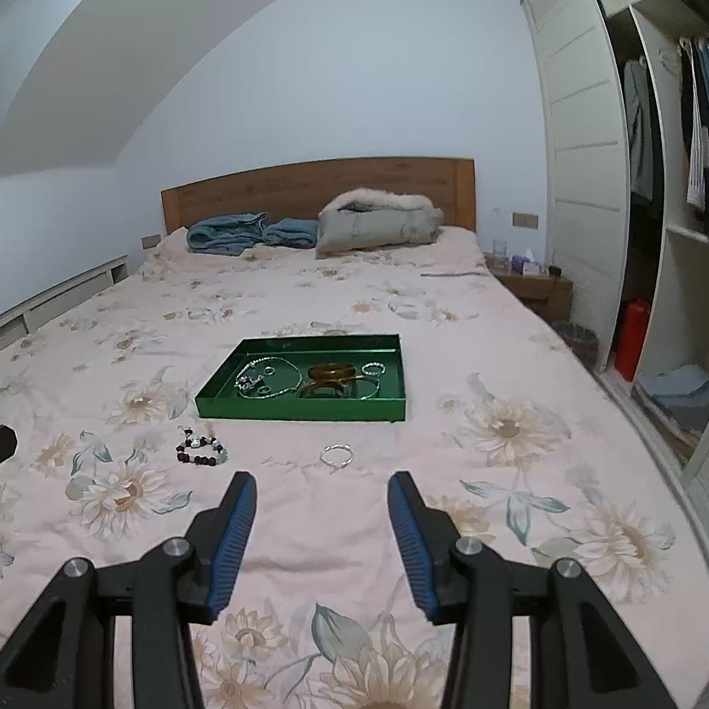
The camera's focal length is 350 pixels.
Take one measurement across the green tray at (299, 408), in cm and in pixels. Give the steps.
True size ≈ 31.3 cm
Opposite edges: (212, 375), (404, 378)
Apparent size = sqrt((404 - 212)^2 + (378 - 375)^2) = 192 px
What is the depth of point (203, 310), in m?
0.974
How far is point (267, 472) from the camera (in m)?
0.397
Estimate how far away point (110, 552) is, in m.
0.295
